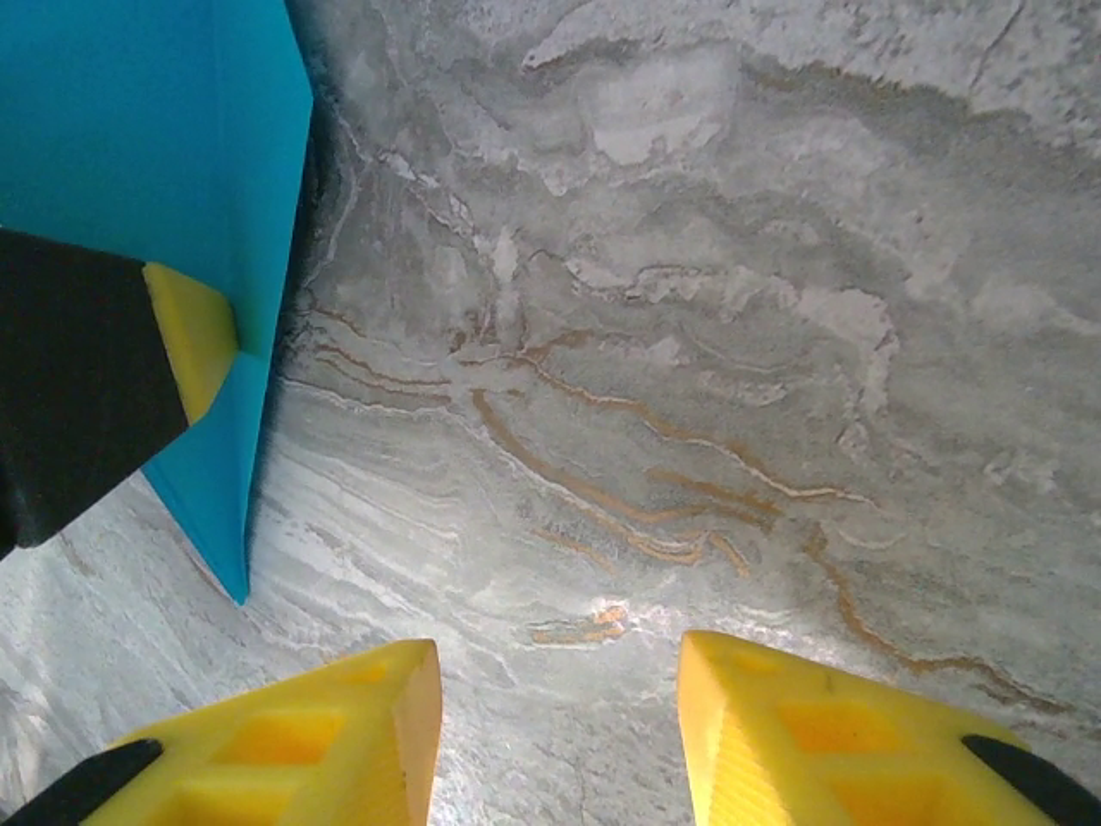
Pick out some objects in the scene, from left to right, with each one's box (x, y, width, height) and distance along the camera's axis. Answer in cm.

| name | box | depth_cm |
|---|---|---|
| black and yellow block | [0, 229, 237, 329] | 12.9 |
| blue plastic tray | [0, 0, 313, 602] | 16.0 |

